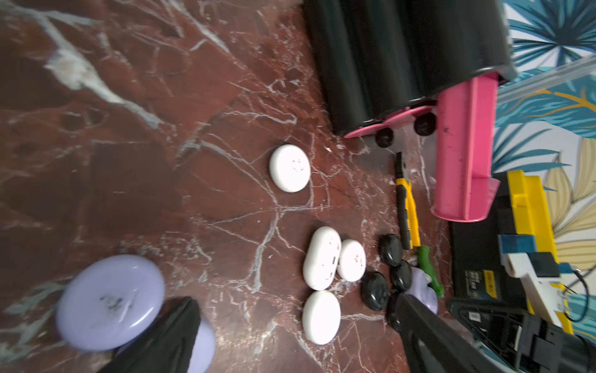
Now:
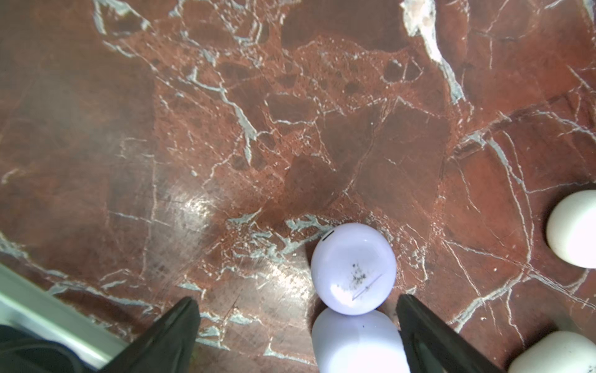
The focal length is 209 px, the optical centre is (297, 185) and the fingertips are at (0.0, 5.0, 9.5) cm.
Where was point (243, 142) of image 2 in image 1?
out of view
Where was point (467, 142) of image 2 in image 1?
[183, 150]
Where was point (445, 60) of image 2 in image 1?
[126, 100]
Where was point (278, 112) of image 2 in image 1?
out of view
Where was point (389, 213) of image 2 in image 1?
[142, 232]
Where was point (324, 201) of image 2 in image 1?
[54, 262]
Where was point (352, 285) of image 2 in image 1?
[110, 315]
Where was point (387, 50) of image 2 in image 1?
[53, 106]
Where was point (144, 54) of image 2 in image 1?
out of view
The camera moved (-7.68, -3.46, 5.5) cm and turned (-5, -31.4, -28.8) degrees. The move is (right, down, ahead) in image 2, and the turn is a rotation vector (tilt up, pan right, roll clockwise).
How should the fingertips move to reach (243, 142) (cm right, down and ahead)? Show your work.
In image 1: out of view, so can't triangulate
Depth ≈ 11.7 cm
Right of the camera = (x - centre x) * depth / focal length = (243 - 297) * 11.7 / 209 = -3.0 cm
Down from the camera = (y - centre y) * depth / focal length = (142 - 185) * 11.7 / 209 = -2.4 cm
Offset = (right, down, depth) - fingertips = (-3.0, -2.4, 11.7) - (0.0, 5.0, 9.5) = (-3.0, -7.4, 2.2) cm
Between the fingers? no
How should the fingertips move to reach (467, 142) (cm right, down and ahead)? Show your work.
In image 1: (183, 150)
Lens distortion: small
Corrected for the turn = (183, 150) rotated by (5, 31.4, 28.8) degrees = (334, 116)
Disparity in x = 334 - 467 = -133 px
Pixels from centre = 334 - 297 = 37 px
Depth = (focal length * move right - pixels from centre * move ahead) / disparity = (209 * (-7.68) - 37 * 5.5) / (-133) = (-1605.12 - 203.5) / (-133) = -1808.62 / (-133) = 13.6 cm
Right of the camera = (x - centre x) * depth / focal length = (467 - 297) * 13.6 / 209 = 11.1 cm
Down from the camera = (y - centre y) * depth / focal length = (142 - 185) * 13.6 / 209 = -2.8 cm
Offset = (right, down, depth) - fingertips = (11.1, -2.8, 13.6) - (0.0, 5.0, 9.5) = (11.1, -7.8, 4.1) cm
Between the fingers? no
